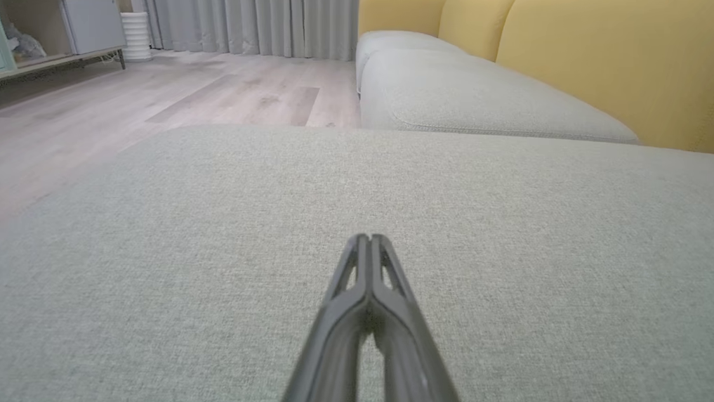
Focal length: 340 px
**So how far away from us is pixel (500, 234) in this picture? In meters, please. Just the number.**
0.255

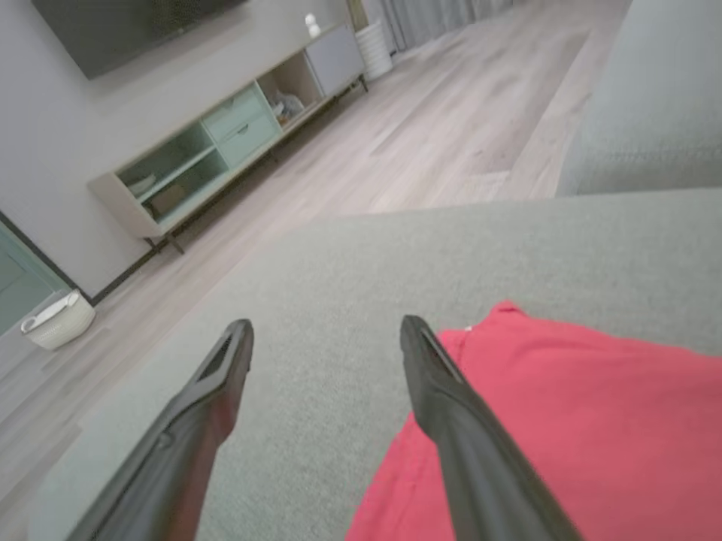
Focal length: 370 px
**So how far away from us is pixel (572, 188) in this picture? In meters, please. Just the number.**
0.461

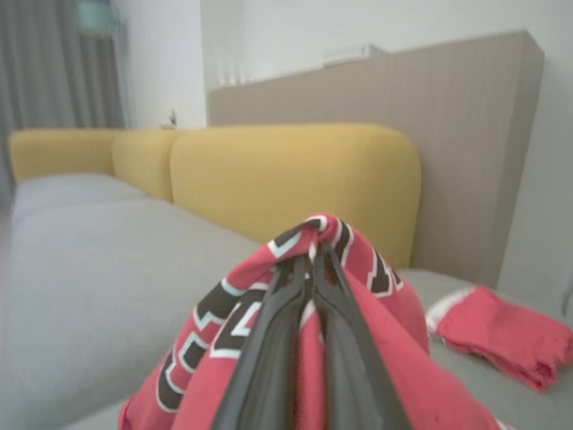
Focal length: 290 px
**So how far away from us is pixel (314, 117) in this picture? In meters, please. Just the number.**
1.100

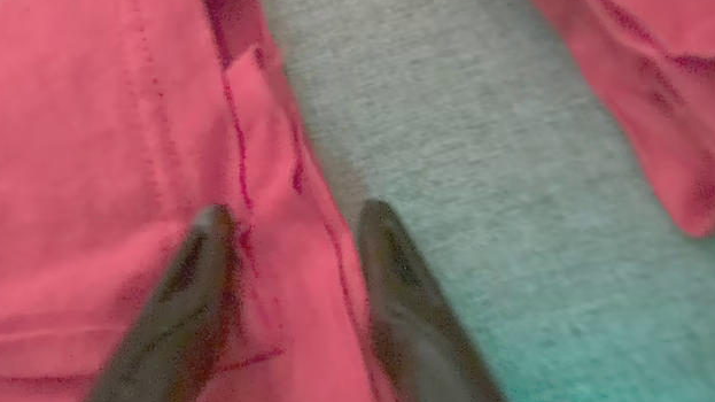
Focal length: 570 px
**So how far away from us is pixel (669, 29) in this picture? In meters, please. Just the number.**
0.085

